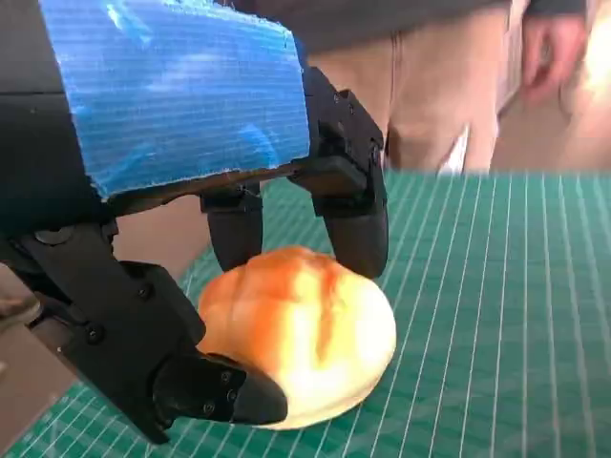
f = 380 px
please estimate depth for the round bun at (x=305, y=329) 11.7 cm
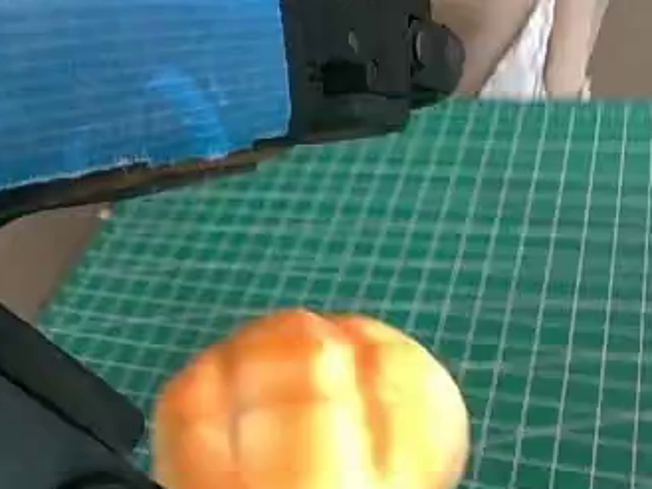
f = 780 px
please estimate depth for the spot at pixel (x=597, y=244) 25.5 cm
